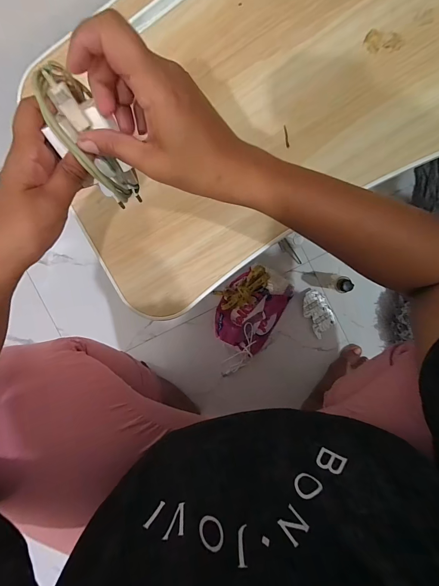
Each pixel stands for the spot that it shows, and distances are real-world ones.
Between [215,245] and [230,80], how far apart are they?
0.204 metres

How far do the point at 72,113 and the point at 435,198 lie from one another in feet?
1.859

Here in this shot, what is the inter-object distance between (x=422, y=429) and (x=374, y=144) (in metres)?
0.306

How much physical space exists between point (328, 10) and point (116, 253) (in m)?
0.388

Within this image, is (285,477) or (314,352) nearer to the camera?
(285,477)

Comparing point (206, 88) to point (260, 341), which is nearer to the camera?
point (206, 88)

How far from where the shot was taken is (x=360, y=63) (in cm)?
34.1

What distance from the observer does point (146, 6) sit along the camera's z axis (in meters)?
0.371

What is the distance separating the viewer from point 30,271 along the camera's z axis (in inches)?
27.11

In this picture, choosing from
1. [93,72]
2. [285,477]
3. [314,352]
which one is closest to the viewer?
[93,72]

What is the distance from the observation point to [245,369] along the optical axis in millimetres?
657

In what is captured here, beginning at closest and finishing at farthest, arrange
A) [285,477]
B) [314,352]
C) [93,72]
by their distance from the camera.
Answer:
[93,72]
[285,477]
[314,352]

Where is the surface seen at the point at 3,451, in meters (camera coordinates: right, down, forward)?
(-0.193, 0.142, 0.262)

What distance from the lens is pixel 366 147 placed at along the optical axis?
34.8 cm

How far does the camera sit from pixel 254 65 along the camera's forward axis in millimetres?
361

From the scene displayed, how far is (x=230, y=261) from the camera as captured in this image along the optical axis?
0.389m

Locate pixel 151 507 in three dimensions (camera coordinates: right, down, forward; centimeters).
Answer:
(-5.4, 17.0, 23.2)

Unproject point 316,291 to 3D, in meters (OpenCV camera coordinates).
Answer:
(0.201, -0.002, 0.603)

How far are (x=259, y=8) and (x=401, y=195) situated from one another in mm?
416

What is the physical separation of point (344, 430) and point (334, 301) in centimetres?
37.4

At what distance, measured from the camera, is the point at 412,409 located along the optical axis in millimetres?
263

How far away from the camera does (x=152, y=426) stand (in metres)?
0.363
